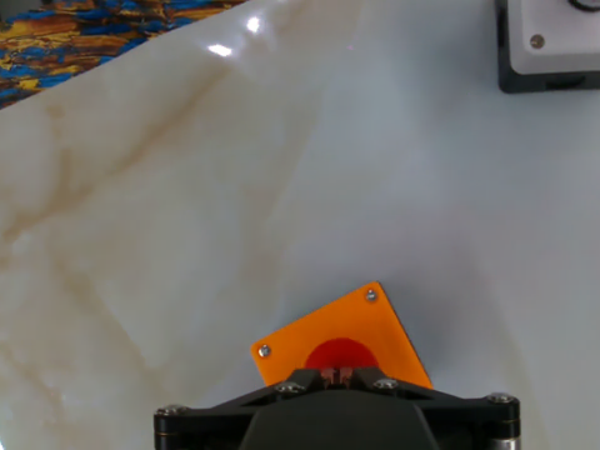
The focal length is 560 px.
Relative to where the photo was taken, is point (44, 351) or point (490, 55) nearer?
point (490, 55)

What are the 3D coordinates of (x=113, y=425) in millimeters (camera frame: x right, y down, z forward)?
(-122, 131, 378)

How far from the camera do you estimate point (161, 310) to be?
0.380 m

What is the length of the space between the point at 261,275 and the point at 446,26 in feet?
0.671

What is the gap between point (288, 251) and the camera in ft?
1.220

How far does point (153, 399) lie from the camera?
376 mm

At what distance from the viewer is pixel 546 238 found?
13.76 inches

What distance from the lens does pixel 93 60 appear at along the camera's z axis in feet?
1.319

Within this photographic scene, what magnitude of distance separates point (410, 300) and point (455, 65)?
15.7 cm

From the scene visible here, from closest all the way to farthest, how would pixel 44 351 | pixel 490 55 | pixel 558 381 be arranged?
pixel 558 381
pixel 490 55
pixel 44 351

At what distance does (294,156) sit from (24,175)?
18.5cm

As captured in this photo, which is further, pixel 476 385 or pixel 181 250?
pixel 181 250

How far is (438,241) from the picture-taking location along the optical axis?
1.177ft

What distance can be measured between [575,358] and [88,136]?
0.350 metres

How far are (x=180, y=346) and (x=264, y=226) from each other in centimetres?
9.6

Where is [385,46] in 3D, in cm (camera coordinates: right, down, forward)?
(5.7, -11.8, 37.4)

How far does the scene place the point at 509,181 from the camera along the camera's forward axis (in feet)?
1.167

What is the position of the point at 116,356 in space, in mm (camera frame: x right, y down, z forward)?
(-120, 87, 382)

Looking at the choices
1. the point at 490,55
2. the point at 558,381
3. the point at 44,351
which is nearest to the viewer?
the point at 558,381

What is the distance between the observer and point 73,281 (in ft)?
1.281

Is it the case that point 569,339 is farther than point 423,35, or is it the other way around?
point 423,35

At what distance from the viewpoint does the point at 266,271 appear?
0.373 m

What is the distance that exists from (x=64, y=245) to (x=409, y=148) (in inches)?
9.44
